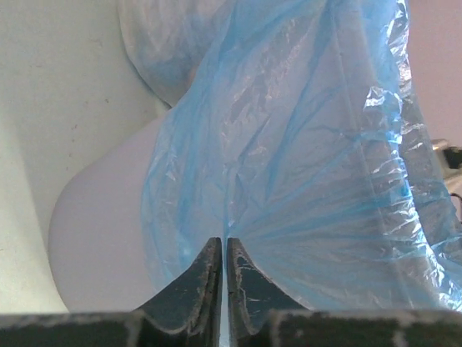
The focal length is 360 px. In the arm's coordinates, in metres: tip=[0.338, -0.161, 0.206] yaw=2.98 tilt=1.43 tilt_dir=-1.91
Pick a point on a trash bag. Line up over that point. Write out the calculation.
Trash bag: at (313, 167)
Where the gripper would land: (222, 244)
Offset right in the image ≈ 0.002 m
Offset up in the image ≈ 0.022 m
Image right, in the arm's axes = (cos(yaw), sin(yaw)) = (cos(2.98), sin(2.98)) = (-0.987, 0.161)
Image up, in the arm's axes = (-sin(yaw), cos(yaw)) = (-0.161, -0.987)
Move = offset right * image right + offset up * image up = 0.002 * (-0.987, 0.161) + 0.022 * (-0.161, -0.987) = (-0.006, -0.021) m
Target = tip + move = (0.338, -0.161) + (-0.006, -0.021) = (0.332, -0.182) m
Length of the move = sqrt((-0.006)^2 + (-0.021)^2) = 0.022 m
Lined up before moving (within 0.02 m)? 0.022 >= 0.02, so no
